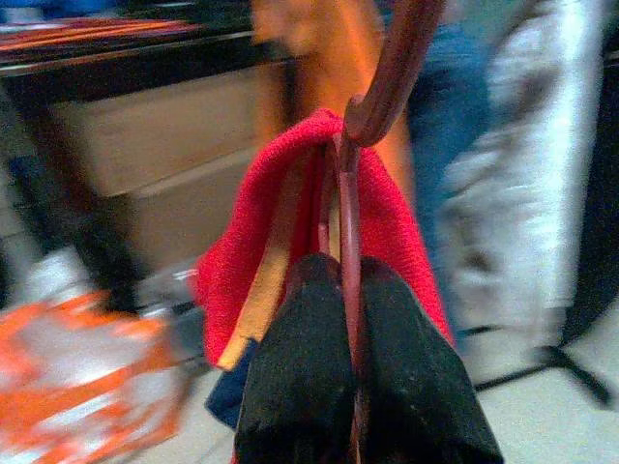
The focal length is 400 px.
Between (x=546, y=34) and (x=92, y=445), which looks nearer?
(x=546, y=34)

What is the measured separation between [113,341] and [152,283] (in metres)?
0.267

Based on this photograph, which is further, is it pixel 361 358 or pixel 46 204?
pixel 46 204

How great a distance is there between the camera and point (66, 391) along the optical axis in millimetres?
636

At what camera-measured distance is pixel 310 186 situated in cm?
12.5

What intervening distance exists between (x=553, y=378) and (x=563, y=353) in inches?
2.53

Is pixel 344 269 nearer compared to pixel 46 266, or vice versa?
pixel 344 269

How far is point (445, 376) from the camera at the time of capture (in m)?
0.060

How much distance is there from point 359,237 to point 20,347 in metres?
0.770

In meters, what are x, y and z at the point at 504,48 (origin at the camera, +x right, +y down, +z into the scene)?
(0.199, -0.190, 0.405)

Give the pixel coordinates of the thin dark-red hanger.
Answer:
[346,242]

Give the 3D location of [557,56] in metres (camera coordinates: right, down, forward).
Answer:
(0.247, -0.177, 0.393)

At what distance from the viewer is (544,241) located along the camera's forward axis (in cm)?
42.8

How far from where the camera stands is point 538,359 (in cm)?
89.5

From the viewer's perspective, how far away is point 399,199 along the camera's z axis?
0.112 meters

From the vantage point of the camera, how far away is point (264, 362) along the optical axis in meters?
0.064

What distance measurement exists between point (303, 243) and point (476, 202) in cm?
35.4

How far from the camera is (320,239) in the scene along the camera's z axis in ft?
0.398
